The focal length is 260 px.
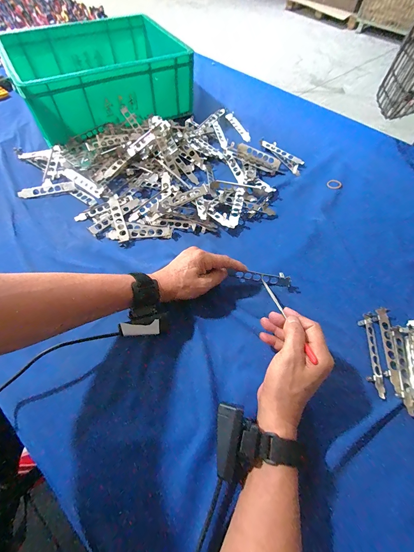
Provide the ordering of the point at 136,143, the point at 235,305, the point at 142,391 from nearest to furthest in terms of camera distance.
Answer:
1. the point at 142,391
2. the point at 235,305
3. the point at 136,143

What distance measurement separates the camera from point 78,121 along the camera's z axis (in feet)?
2.047

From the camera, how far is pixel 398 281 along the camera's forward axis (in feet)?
1.488

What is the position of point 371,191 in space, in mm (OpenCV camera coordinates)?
(390, -201, 605)

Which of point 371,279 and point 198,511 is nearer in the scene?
point 198,511

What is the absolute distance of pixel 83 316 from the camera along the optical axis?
0.308m

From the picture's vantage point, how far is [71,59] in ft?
2.449

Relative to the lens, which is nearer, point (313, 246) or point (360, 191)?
point (313, 246)

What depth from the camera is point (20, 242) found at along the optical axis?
483 mm

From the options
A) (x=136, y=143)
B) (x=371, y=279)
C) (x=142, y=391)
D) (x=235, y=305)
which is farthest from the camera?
(x=136, y=143)

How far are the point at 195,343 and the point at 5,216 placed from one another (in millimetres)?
463

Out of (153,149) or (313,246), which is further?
(153,149)

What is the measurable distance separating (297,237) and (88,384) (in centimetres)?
44.0

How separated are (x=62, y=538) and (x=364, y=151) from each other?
0.969 metres

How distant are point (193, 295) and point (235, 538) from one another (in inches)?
10.47

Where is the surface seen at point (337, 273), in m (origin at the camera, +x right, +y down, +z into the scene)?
(0.237, -0.004, 0.464)

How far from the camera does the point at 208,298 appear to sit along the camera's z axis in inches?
16.26

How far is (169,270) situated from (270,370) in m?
0.196

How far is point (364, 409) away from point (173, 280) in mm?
309

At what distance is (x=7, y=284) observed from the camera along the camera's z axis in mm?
248

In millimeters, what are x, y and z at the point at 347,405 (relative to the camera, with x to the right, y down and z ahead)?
(189, 175, 344)

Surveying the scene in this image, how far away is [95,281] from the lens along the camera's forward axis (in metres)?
0.316

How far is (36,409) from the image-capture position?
13.30 inches
